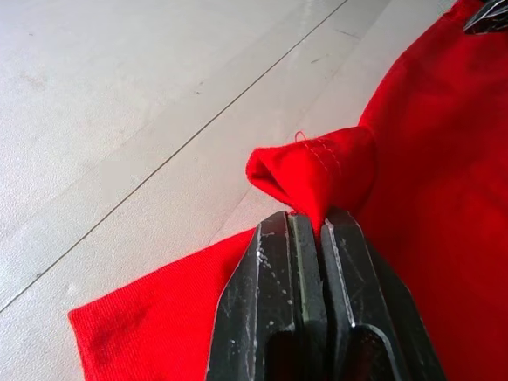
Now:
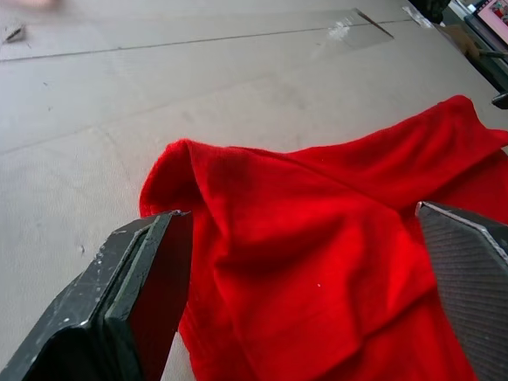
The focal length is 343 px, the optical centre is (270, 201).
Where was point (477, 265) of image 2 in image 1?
on the gripper
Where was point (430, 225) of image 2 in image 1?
on the gripper
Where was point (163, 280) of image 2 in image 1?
on the gripper
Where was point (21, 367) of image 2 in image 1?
on the gripper
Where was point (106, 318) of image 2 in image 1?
on the gripper
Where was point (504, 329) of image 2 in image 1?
on the gripper
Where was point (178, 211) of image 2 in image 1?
on the gripper
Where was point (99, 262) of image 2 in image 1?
on the gripper
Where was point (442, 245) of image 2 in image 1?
on the gripper
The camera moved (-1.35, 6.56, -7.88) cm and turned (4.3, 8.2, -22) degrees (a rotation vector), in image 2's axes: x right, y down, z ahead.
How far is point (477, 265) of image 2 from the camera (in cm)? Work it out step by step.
In image 1: it moves with the camera, so can't triangulate
Depth ≈ 7.3 cm
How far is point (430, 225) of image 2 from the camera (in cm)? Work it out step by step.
In image 1: it moves with the camera, so can't triangulate
Depth ≈ 9.7 cm
